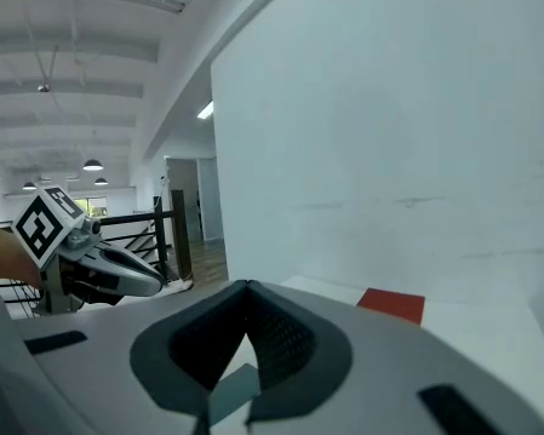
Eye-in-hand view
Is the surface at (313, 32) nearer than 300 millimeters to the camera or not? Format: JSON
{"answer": false}
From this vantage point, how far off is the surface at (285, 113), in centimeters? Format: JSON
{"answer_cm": 68.0}
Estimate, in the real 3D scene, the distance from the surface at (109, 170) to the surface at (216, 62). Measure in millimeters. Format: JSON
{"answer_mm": 5369}
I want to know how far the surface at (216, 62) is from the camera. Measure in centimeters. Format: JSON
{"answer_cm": 95.9}
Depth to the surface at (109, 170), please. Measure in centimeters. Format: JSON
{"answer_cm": 402.9}
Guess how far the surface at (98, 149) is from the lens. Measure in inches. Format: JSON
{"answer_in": 152.8}
